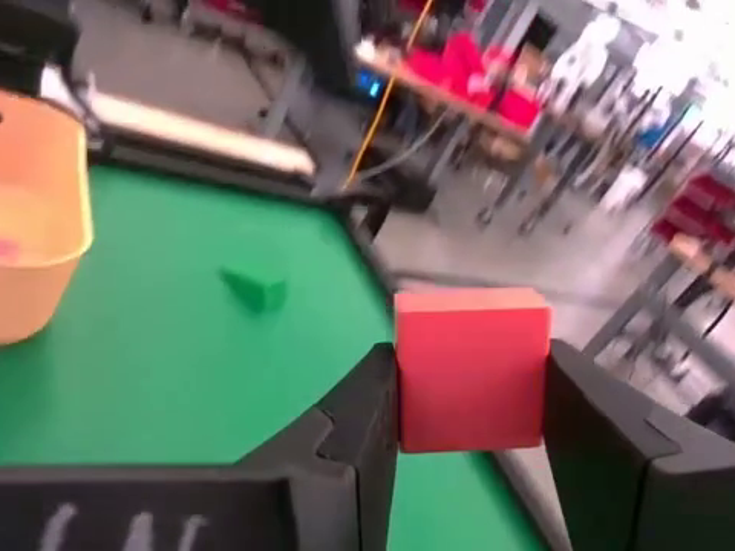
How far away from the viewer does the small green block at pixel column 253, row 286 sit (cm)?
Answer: Roughly 45.3 cm from the viewpoint.
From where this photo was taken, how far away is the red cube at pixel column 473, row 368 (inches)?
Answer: Around 3.7 in.
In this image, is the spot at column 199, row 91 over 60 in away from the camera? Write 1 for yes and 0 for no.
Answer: 1
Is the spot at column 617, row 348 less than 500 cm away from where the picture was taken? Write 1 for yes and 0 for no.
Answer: 1
